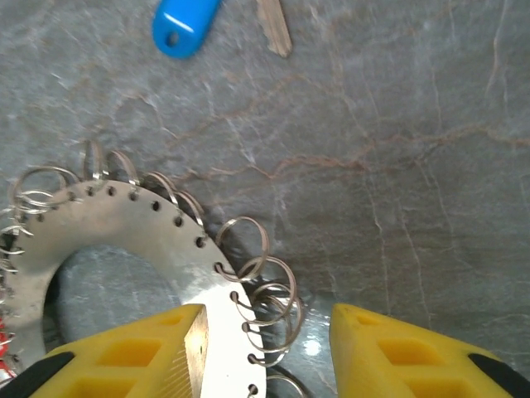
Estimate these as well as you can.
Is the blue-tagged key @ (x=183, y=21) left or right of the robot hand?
Pretty sure it's left.

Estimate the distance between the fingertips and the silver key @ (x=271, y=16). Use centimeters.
It's 9.3 centimeters.

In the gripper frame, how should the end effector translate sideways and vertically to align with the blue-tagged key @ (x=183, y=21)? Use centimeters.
Shift 3.0 centimeters left and 7.8 centimeters up.

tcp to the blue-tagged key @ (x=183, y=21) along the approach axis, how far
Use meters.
Close to 0.059 meters.

